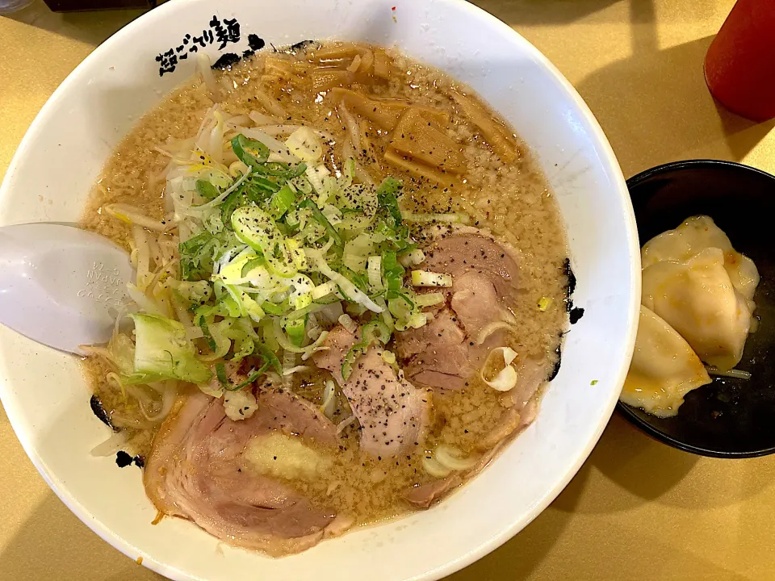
- breadth of the sliced chashu pork at pixel [228, 478]: 7.5 cm
- the chopped green onion at pixel [391, 198] camera depth: 26.2 cm
